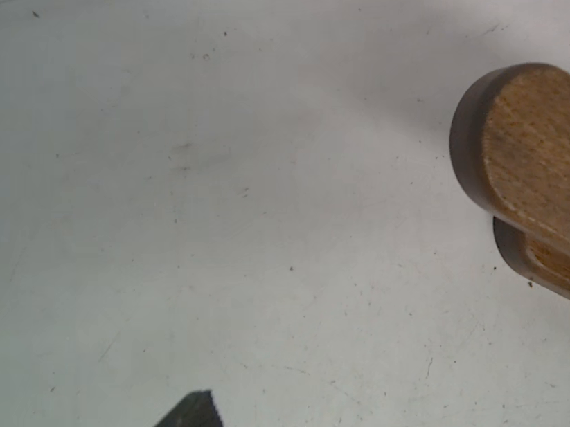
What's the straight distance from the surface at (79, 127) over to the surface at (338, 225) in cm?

9.8

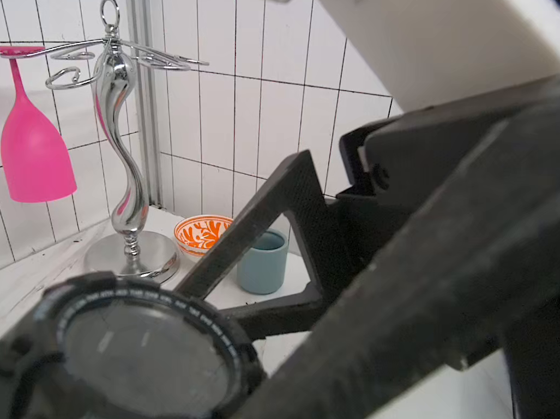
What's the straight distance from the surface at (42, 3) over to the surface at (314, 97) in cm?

43.9

